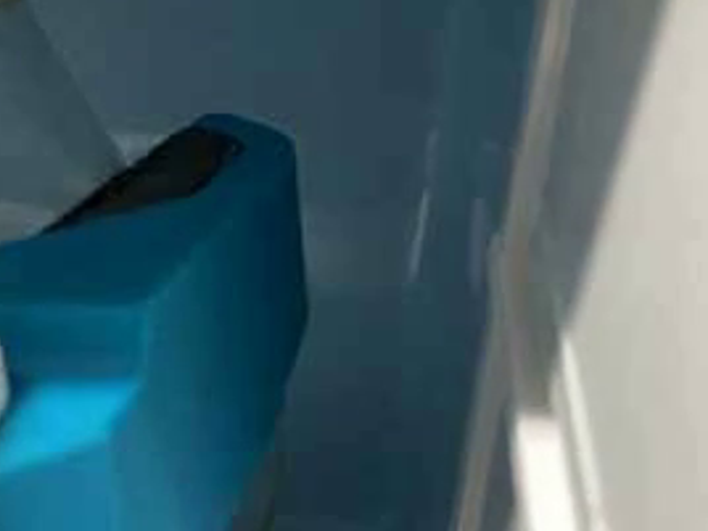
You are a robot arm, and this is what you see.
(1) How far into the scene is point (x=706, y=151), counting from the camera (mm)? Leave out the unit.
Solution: 64
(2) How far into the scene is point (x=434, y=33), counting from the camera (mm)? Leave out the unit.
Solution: 252
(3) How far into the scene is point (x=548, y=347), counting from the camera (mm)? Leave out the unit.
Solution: 98
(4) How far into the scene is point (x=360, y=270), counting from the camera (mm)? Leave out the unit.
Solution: 279
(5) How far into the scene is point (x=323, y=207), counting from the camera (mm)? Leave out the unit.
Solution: 272
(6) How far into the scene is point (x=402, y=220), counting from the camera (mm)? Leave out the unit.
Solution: 272
